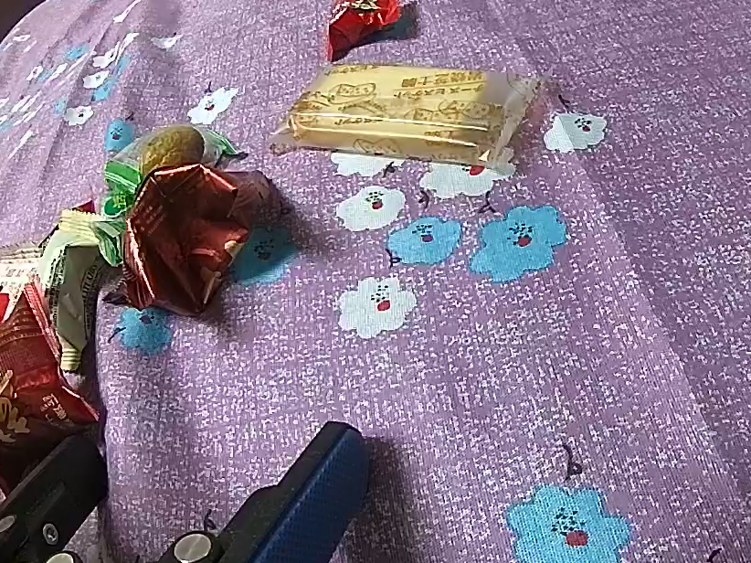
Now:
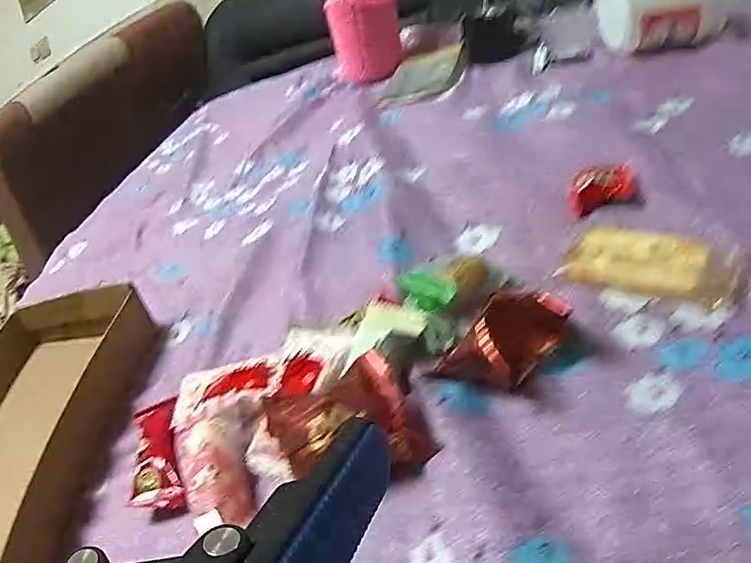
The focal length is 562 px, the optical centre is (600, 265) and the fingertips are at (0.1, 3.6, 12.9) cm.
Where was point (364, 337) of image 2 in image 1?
[47, 258]
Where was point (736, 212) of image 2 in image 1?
[542, 33]
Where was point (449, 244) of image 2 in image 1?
[180, 119]
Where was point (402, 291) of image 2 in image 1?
[107, 188]
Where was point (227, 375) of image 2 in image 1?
out of view
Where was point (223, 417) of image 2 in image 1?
out of view
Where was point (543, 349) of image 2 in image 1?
[226, 247]
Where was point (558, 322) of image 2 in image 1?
[229, 205]
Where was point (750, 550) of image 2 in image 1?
out of view
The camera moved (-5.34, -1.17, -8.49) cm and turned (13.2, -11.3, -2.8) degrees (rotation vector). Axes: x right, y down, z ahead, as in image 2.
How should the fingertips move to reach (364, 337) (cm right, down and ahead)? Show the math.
Same point in image 1: (47, 258)
Lens distortion: too large to triangulate
Depth by eye ≈ 23.7 cm
Right of the camera ≈ -10.6 cm
Down from the camera ≈ 3.3 cm
From the fingertips = (right, down, depth) - fingertips = (-10.6, 3.3, 23.7) - (0.1, 3.6, 12.9) = (-10.7, -0.3, 10.8) cm
If I closed now, would that point be between the fingertips? no
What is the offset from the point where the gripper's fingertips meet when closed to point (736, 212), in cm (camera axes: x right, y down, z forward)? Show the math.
Same point in image 1: (542, 33)
Lens distortion: too large to triangulate
Depth by eye ≈ 30.6 cm
Right of the camera ≈ 7.6 cm
Down from the camera ≈ -3.0 cm
From the fingertips = (right, down, depth) - fingertips = (7.6, -3.0, 30.6) - (0.1, 3.6, 12.9) = (7.5, -6.6, 17.7) cm
If I closed now, would that point be between the fingertips? no
